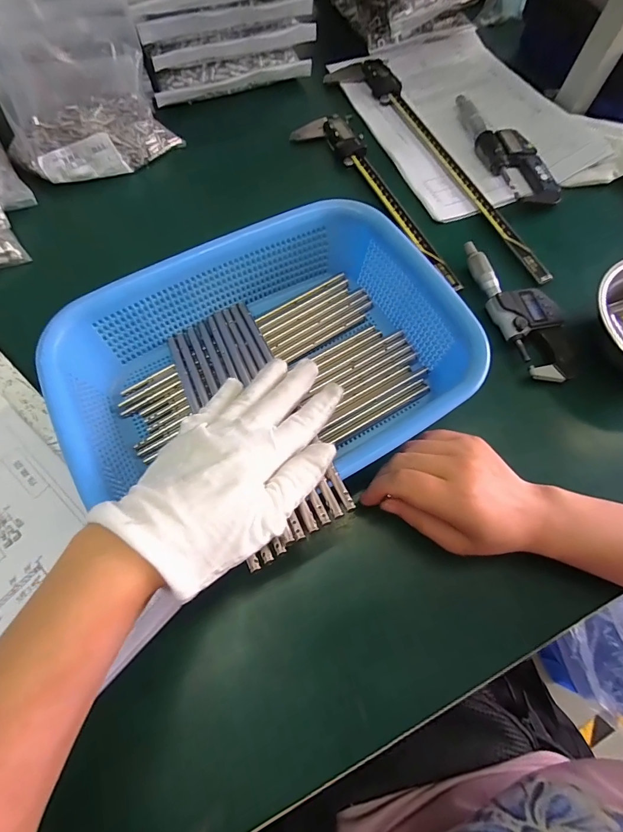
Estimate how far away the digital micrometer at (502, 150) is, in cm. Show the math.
Endpoints: (455, 100), (558, 203)
Actual size ≈ 16.2 cm
Size in the image = sqrt((558 - 455)^2 + (203 - 100)^2) = 146 px
Focal length ≈ 390 px
Distance = focal length * actual size / size in the image = 390 * 16.2 / 146 = 43.3 cm
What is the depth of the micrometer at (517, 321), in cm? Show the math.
Endpoints: (469, 241), (567, 379)
Actual size ≈ 15.4 cm
Size in the image = sqrt((567 - 469)^2 + (379 - 241)^2) = 169 px
Distance = focal length * actual size / size in the image = 390 * 15.4 / 169 = 35.5 cm
